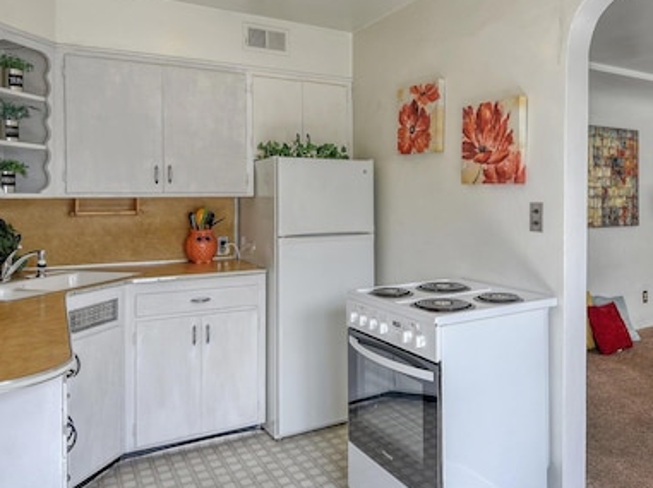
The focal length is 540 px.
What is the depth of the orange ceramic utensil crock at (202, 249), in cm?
354.1
